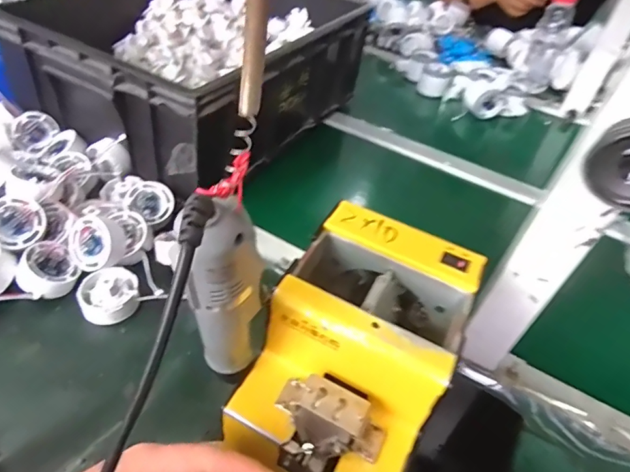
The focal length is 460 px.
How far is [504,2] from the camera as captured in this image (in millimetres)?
1312

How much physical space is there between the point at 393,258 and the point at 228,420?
0.555ft

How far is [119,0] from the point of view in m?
0.746

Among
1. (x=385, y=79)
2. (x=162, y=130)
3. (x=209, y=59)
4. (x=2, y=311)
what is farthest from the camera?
(x=385, y=79)

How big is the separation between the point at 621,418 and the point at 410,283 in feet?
0.866

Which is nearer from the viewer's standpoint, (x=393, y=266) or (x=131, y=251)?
(x=393, y=266)

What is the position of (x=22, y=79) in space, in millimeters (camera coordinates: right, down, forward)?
(-387, -207, 580)

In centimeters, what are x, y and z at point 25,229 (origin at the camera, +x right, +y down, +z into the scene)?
(-29.2, -0.7, 44.8)

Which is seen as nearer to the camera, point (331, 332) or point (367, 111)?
point (331, 332)

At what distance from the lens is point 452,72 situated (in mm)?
931

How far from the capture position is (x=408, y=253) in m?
0.360

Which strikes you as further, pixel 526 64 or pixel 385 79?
pixel 385 79

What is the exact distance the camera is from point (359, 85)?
1142 mm

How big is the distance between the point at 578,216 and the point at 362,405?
200 millimetres

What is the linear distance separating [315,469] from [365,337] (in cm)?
9.5

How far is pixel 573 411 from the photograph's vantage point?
0.431 meters

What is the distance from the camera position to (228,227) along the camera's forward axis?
20.3cm

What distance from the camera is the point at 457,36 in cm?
115.6

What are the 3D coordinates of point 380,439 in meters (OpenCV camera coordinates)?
(0.043, 0.135, 0.317)

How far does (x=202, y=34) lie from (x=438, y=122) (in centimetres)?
49.6

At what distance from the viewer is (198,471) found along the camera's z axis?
0.865 ft

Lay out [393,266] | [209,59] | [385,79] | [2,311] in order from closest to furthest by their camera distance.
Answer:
[393,266] → [2,311] → [209,59] → [385,79]

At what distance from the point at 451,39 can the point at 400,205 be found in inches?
18.33
